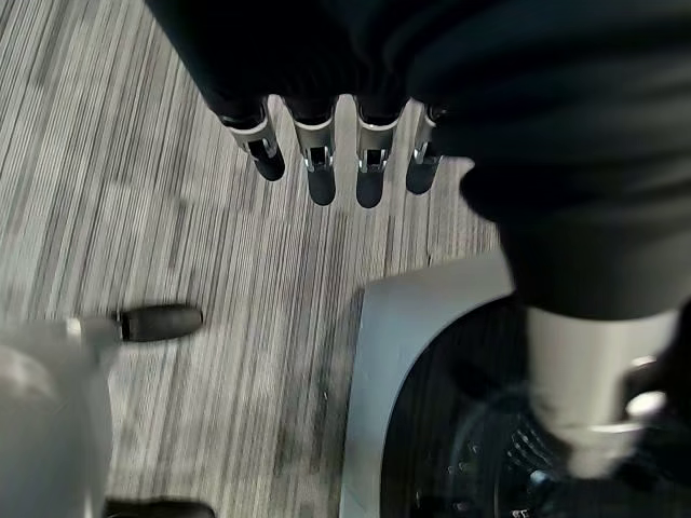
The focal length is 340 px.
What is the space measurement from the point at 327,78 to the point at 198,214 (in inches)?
23.71

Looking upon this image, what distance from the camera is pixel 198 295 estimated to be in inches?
23.42

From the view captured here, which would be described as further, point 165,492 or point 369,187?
point 165,492

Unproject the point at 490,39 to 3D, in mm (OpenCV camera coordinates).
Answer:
(20, -34, 48)

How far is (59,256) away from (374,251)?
0.547 m

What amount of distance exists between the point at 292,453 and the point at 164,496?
21.1 centimetres

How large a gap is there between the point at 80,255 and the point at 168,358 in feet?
0.706

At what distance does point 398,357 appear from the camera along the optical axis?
510mm

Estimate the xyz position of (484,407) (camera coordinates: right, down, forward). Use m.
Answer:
(0.142, 0.139, 0.365)

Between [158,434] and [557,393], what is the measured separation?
25.26 inches

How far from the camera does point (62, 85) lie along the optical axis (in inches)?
21.75

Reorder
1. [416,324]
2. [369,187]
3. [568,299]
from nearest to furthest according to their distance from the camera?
[568,299] → [369,187] → [416,324]

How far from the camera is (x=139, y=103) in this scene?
59.2 centimetres

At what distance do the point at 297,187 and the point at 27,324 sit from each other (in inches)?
19.22

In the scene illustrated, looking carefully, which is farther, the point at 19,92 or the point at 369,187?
the point at 19,92

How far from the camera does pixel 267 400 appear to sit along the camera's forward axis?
0.622 m

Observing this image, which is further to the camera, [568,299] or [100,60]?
[100,60]

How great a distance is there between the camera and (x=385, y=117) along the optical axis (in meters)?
0.121

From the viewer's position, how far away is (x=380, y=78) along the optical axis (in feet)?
0.234

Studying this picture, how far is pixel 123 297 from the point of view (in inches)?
21.83

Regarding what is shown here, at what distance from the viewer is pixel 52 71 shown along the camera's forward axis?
549 millimetres

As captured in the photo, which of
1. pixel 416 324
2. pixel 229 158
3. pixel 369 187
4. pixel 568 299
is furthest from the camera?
pixel 229 158

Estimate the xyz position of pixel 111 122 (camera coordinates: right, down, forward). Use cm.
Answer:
(-40.8, -26.6, 57.3)
